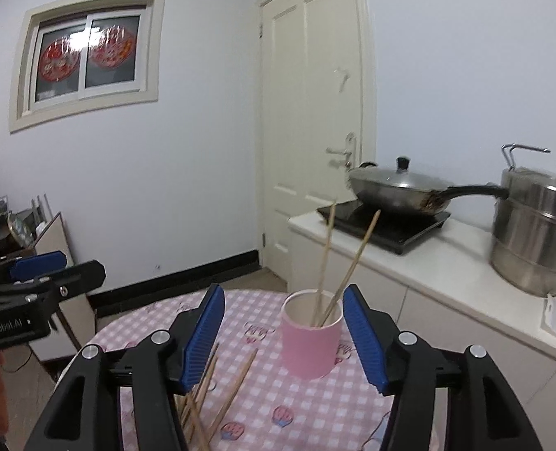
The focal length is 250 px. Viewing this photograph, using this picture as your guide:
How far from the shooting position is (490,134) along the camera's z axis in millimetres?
556

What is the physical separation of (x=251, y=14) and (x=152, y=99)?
949 mm

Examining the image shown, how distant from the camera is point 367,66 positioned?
2.818ft

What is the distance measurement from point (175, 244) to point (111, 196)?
1.797 feet

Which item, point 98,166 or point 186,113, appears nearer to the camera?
point 98,166

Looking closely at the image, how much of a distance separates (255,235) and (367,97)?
133.9 centimetres

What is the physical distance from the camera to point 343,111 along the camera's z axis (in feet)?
3.439

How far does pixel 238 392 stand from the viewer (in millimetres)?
291

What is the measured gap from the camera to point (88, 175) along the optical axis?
1185mm

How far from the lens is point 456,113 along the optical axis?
2.095ft

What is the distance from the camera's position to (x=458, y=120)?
25.15 inches

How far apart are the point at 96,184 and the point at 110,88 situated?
61.2 cm

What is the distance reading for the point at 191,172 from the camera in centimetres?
155.6

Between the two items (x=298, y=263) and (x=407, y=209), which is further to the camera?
(x=298, y=263)

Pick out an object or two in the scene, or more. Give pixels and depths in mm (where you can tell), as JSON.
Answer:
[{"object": "lidded wok", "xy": [398, 192], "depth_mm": 538}, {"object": "pink checked cloth", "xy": [308, 430], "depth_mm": 232}, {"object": "pink cup", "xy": [310, 348], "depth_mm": 286}, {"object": "black hob", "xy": [390, 228], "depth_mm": 563}, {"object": "tall steel steamer pot", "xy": [542, 228]}, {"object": "white counter", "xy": [448, 278], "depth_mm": 414}]

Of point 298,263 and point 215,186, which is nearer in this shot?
point 298,263

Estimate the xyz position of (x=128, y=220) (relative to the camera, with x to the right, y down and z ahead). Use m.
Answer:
(-0.940, -0.029, 1.410)

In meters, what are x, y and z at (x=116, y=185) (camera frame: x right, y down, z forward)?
(-0.980, -0.241, 1.304)
